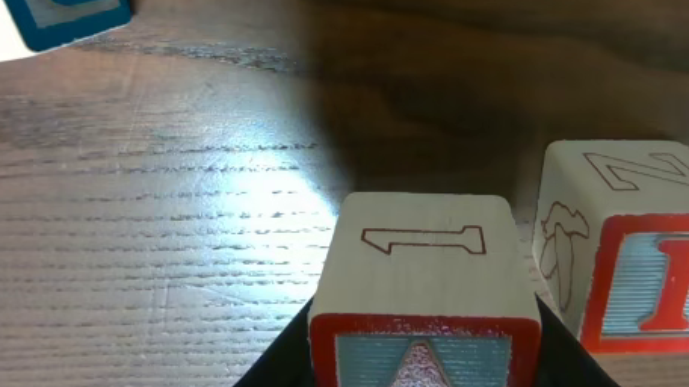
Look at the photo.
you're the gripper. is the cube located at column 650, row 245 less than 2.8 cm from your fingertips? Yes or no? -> no
